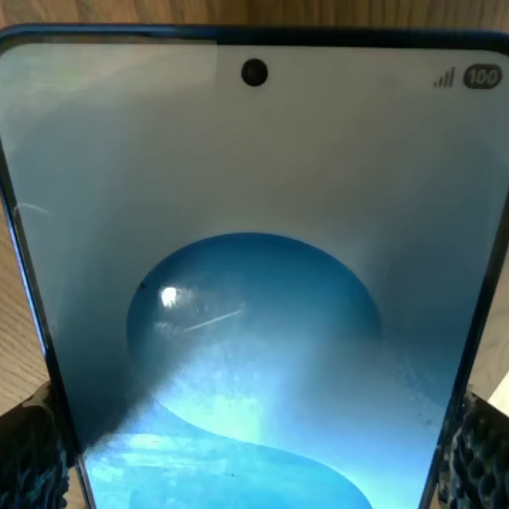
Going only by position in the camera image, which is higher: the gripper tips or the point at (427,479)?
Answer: the gripper tips
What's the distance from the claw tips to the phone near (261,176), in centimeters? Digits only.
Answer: 5.3
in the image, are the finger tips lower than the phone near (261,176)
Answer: yes
